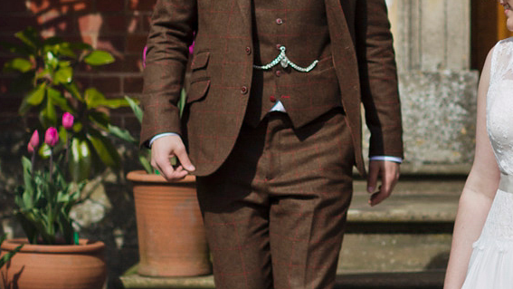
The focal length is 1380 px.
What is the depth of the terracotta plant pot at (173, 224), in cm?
478.5
